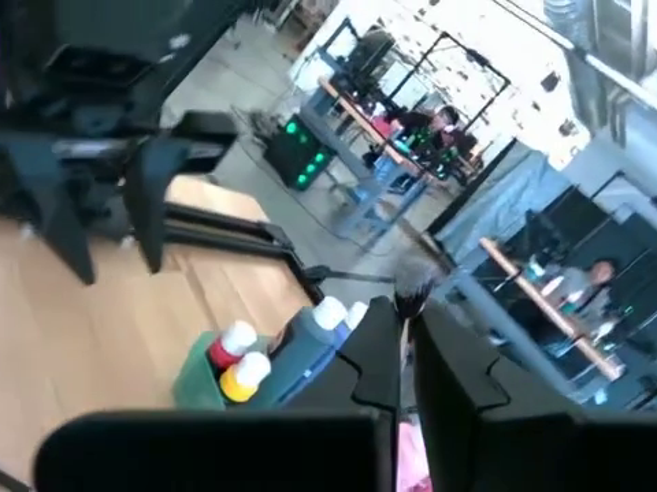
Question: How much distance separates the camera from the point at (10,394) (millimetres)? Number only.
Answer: 364

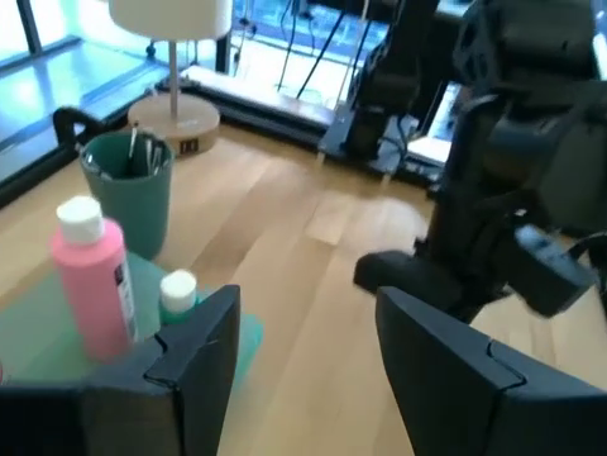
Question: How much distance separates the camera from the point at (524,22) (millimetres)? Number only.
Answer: 269

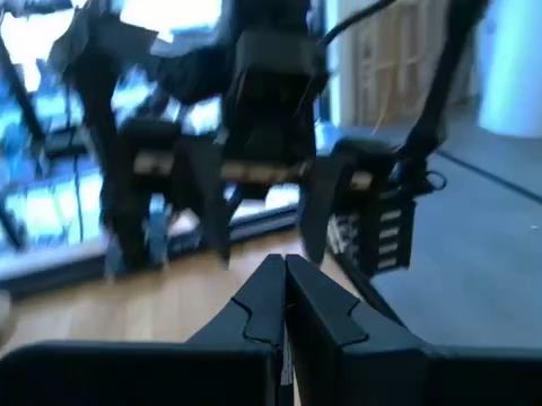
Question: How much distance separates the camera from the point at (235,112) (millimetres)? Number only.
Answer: 254

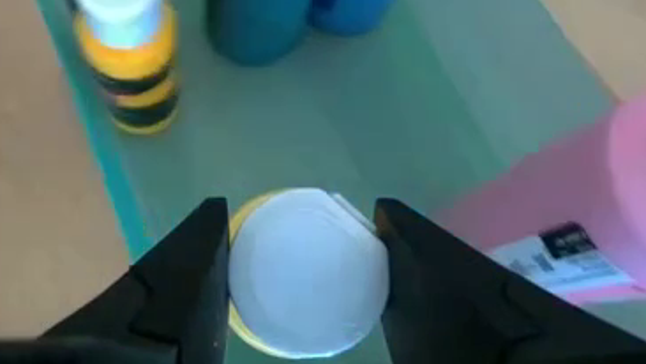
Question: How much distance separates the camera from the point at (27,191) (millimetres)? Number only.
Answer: 241

